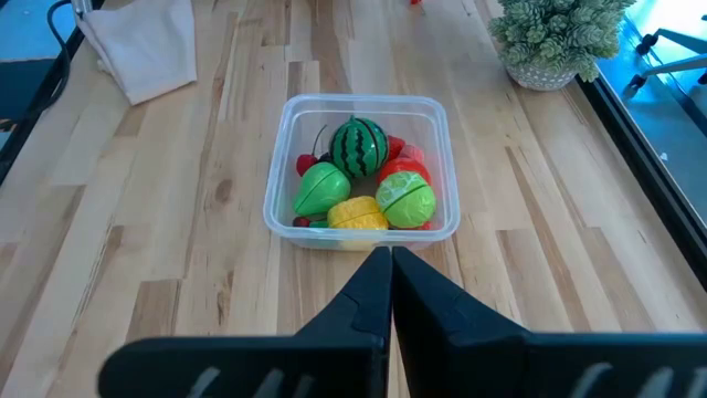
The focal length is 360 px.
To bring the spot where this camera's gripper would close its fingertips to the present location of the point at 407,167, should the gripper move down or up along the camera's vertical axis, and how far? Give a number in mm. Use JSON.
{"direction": "up", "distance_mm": 52}

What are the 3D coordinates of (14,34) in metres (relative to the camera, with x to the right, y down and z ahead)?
(-0.534, -0.258, 0.556)

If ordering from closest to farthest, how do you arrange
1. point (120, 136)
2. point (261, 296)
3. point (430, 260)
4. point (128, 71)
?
point (261, 296) → point (430, 260) → point (120, 136) → point (128, 71)

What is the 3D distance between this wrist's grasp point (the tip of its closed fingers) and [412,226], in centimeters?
23.2

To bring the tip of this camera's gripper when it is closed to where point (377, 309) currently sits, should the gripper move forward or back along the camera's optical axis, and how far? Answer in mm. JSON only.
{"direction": "back", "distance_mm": 41}

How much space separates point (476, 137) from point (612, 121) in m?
0.175

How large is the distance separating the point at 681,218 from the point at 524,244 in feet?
0.547

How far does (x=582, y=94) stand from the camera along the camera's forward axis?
0.488 meters

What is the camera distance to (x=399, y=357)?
0.306 m

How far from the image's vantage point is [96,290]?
0.334 meters

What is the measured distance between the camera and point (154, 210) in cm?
38.2

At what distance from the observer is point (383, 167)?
15.04 inches

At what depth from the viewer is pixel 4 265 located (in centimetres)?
34.8

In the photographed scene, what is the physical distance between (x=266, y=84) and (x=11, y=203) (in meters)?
0.318

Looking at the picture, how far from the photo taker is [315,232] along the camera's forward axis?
0.307 meters

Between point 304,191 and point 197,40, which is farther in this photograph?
point 197,40

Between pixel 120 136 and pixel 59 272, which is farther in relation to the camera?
pixel 120 136

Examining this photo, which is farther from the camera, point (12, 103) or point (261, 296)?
point (12, 103)

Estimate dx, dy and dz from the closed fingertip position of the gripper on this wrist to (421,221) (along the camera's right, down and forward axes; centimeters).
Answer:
(4.9, 0.1, 22.7)

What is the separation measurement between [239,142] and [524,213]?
1.108 ft

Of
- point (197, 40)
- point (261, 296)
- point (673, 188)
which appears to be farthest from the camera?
point (197, 40)

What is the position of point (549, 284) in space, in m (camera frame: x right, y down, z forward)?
(0.183, 0.080, 0.341)

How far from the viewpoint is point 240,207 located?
0.385 m

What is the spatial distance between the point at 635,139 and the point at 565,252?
0.614ft

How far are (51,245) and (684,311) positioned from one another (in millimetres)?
614

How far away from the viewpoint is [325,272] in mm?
346

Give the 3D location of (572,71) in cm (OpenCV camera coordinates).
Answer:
(26.7, -16.0, 44.1)
